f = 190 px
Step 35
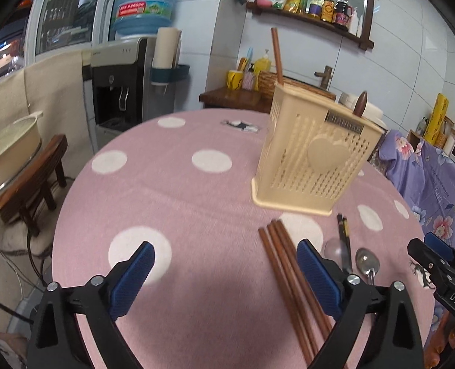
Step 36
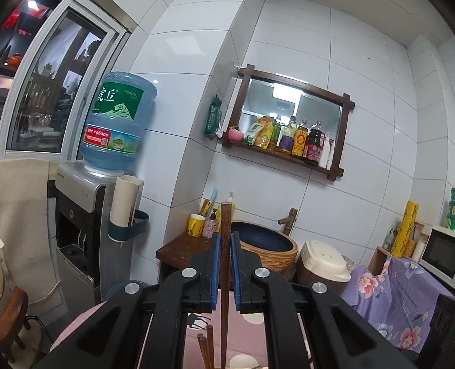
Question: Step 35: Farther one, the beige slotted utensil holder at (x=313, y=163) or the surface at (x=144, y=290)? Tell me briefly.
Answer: The beige slotted utensil holder at (x=313, y=163) is deeper.

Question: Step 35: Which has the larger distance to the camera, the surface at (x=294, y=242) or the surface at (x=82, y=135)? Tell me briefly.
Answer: Farther: the surface at (x=82, y=135)

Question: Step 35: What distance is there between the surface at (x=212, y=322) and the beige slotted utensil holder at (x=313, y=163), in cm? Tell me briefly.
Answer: Roughly 19.6 centimeters in a straight line.

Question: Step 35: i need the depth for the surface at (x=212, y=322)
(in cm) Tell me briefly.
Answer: Its depth is about 12.6 centimeters.

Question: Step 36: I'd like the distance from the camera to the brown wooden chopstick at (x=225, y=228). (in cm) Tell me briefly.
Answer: 11.6 centimeters from the camera.

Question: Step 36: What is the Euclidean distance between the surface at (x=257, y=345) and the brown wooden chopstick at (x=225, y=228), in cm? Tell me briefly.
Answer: They're about 44.9 centimeters apart.

